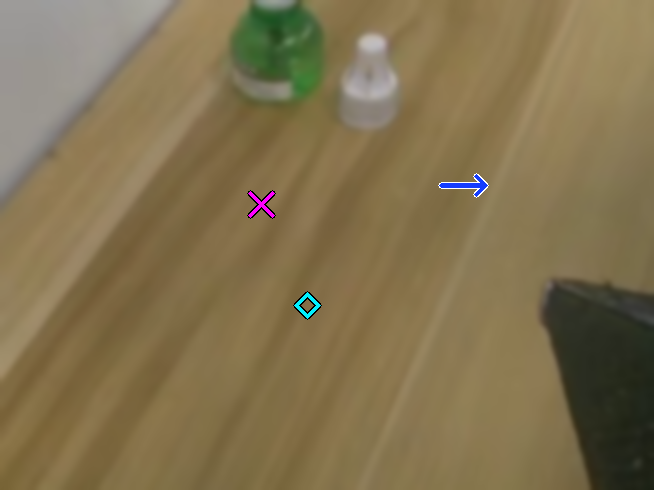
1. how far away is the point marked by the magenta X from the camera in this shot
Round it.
0.39 m.
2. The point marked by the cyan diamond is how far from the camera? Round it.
0.35 m.
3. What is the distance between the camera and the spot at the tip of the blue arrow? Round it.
0.40 m.
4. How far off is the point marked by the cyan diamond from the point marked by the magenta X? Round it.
0.06 m.
